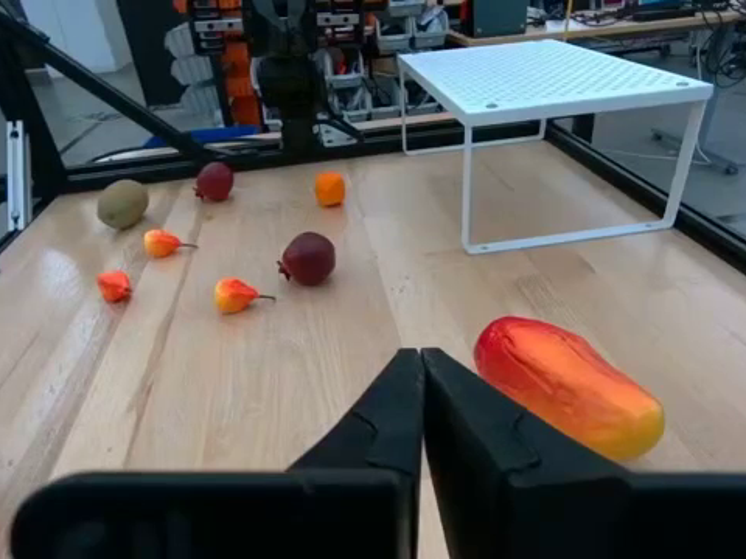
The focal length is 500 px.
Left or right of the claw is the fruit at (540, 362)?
Right, that's it.
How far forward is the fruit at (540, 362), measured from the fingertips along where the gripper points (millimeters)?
153 mm ahead.
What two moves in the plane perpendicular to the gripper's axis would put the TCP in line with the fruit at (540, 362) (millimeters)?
Move 86 mm to the right and 85 mm down.
